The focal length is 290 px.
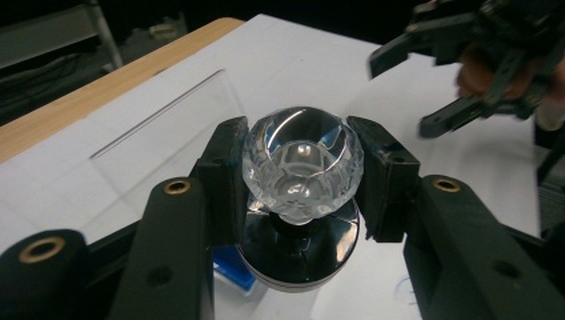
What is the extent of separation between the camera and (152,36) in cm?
207.5

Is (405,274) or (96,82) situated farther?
(96,82)

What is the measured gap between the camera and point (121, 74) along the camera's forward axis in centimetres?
46.3

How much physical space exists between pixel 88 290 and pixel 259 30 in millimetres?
566

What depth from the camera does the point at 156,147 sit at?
231mm

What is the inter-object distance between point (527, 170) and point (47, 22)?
184.6cm

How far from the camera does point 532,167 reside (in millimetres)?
320

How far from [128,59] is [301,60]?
1.768 metres

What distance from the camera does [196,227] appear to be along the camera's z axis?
0.064 m

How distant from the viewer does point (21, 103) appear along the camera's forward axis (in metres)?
1.466

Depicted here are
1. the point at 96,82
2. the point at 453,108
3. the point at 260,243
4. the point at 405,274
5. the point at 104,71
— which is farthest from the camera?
the point at 104,71

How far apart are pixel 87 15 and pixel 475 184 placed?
1850mm

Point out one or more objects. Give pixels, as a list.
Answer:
- stamp (303,156)

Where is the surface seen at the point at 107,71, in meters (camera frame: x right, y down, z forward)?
(-1.038, -0.527, 1.696)

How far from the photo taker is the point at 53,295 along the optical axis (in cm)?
5.0

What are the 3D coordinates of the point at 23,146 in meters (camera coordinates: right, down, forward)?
(-0.311, -0.017, 0.344)

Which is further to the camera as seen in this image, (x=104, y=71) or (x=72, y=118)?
(x=104, y=71)

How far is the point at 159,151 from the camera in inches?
9.21
